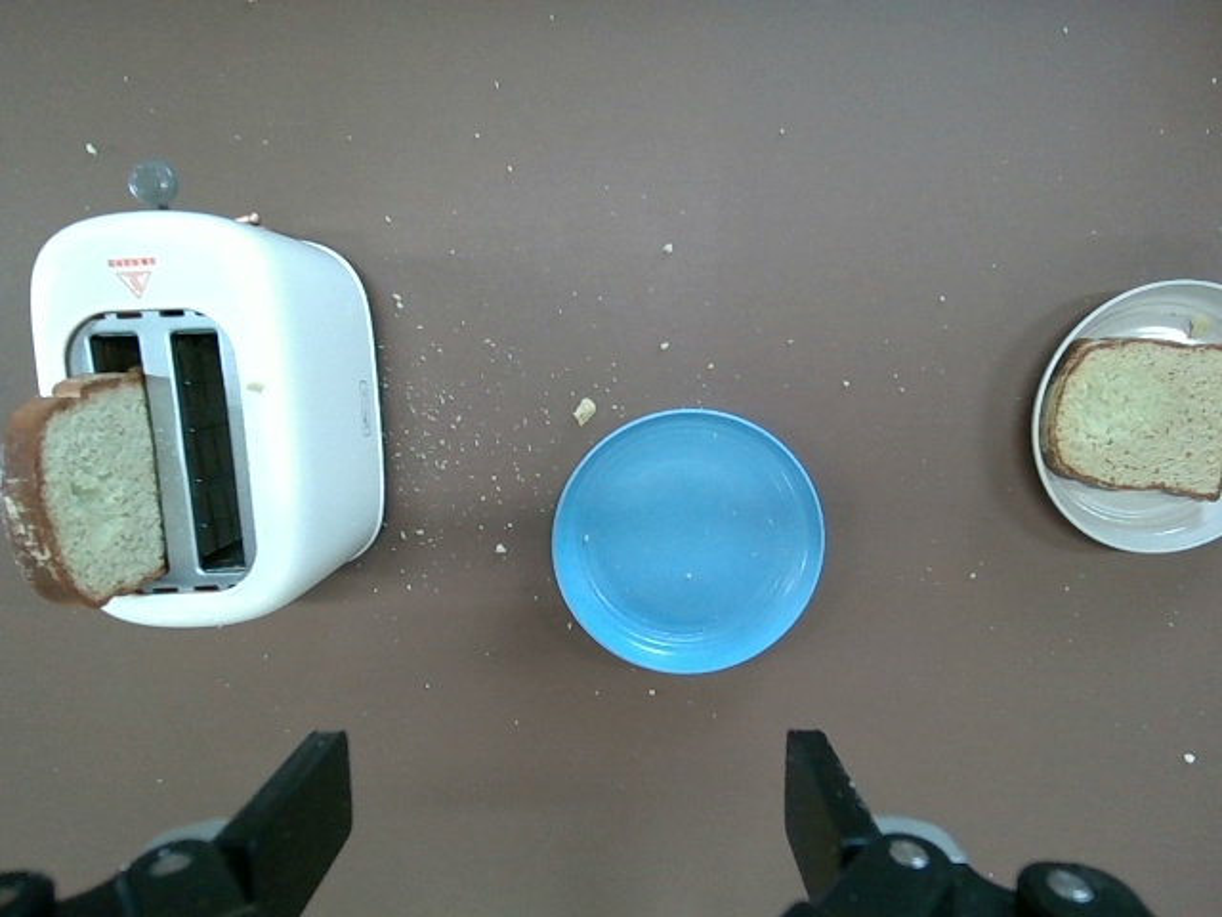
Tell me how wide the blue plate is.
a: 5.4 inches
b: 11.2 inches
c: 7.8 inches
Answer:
c
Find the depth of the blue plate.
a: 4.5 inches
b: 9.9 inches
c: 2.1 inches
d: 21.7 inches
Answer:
d
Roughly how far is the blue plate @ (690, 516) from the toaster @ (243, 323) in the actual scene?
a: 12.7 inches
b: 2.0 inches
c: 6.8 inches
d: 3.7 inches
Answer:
a
